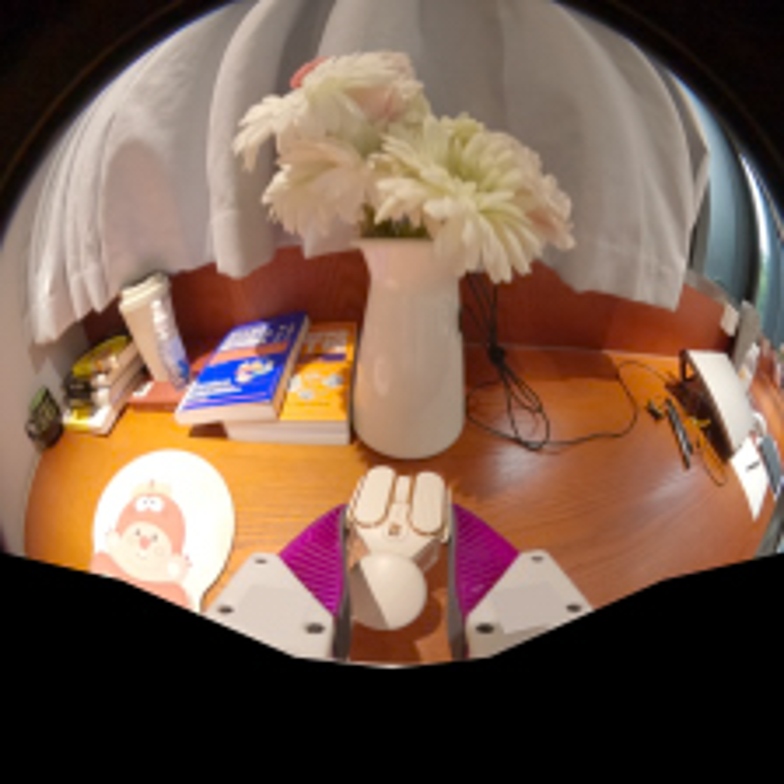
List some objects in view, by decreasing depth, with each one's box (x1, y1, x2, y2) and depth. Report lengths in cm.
- black cable: [466, 273, 637, 452]; 40.5 cm
- red book: [126, 378, 186, 413]; 35.7 cm
- blue book: [175, 312, 308, 424]; 33.8 cm
- yellow book: [224, 322, 357, 444]; 32.7 cm
- white vase: [354, 238, 466, 458]; 26.4 cm
- white flower: [262, 140, 374, 245]; 13.3 cm
- white flower: [374, 116, 570, 284]; 13.0 cm

